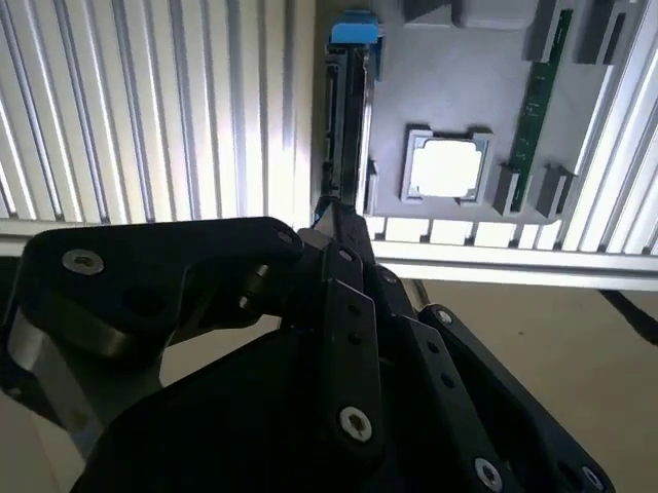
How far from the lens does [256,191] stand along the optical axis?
1.144 ft

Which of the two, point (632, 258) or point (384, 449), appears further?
point (632, 258)

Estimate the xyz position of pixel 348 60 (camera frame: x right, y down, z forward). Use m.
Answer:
(0.008, -0.069, 0.151)

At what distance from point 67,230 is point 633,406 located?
2063 millimetres

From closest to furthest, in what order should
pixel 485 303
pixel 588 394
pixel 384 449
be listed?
pixel 384 449 < pixel 485 303 < pixel 588 394

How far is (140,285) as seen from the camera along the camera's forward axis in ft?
0.246

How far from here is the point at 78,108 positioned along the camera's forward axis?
32.4 centimetres

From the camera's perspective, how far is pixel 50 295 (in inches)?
2.57

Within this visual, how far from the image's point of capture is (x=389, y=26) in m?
0.285

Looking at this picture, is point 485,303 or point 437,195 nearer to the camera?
point 437,195

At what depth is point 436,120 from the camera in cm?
30.9

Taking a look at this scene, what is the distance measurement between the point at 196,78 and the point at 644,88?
0.329 m

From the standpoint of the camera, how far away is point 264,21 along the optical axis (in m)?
0.290

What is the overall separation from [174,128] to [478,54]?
238 mm

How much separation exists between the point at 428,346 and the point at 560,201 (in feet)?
0.915

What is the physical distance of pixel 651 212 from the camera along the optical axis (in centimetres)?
33.5

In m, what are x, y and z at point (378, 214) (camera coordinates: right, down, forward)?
(0.044, -0.026, 0.350)

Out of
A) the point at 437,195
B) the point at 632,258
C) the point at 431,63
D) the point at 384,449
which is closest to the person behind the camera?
the point at 384,449

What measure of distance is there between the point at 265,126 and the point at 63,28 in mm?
162

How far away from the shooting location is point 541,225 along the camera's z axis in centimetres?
34.2

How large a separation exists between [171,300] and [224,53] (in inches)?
10.85

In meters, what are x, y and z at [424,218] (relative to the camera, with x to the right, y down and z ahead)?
(0.083, -0.023, 0.348)

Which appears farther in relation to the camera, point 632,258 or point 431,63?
point 632,258
